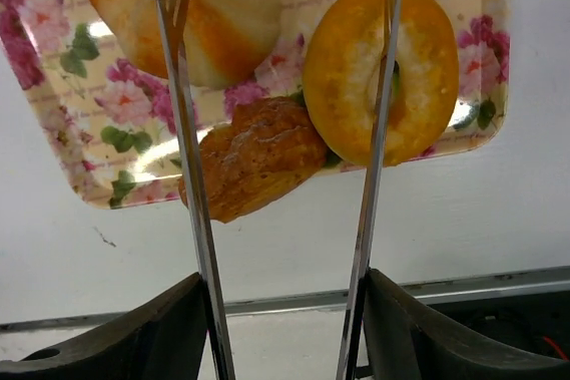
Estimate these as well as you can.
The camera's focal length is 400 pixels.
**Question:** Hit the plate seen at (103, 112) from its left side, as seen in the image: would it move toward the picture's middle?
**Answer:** yes

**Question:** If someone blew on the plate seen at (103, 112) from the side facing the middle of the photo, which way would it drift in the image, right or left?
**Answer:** left

